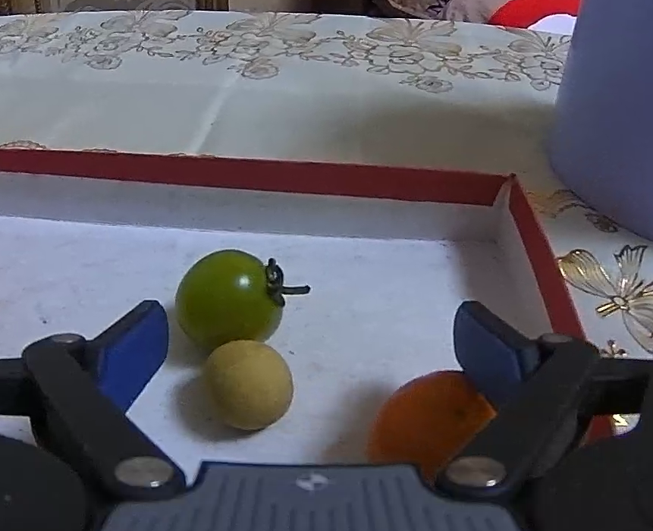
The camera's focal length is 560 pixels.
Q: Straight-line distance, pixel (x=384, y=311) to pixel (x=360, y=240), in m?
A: Straight line: 0.041m.
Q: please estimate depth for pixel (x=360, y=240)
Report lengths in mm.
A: 242mm from the camera.
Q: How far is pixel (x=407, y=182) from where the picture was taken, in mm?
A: 228mm, roughly.
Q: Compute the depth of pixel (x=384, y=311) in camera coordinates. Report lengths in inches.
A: I'd estimate 8.4in.
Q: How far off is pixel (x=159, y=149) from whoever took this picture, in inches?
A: It's about 11.9in away.
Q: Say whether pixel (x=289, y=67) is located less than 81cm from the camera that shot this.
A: Yep.
